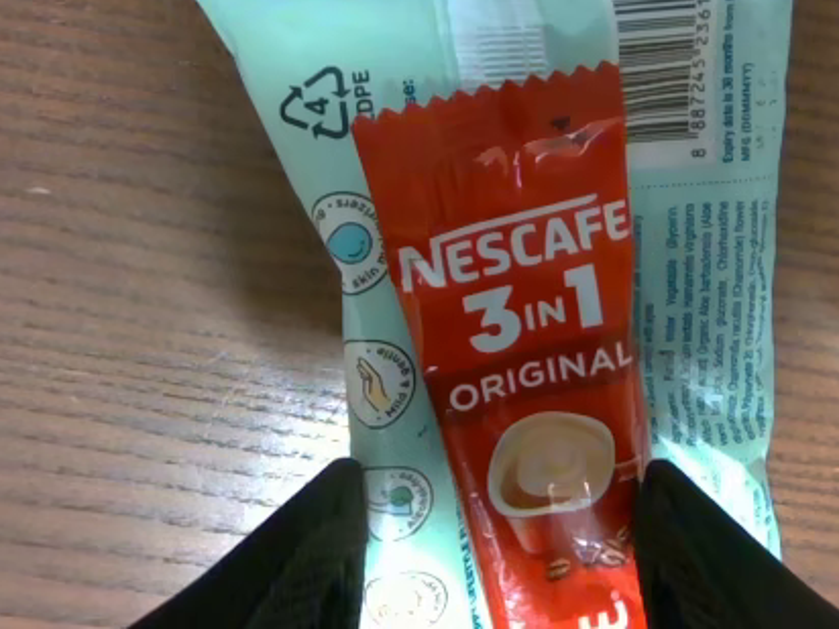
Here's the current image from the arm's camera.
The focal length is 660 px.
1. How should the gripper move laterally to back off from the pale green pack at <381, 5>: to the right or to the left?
right
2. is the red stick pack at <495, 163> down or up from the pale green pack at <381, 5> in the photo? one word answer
down
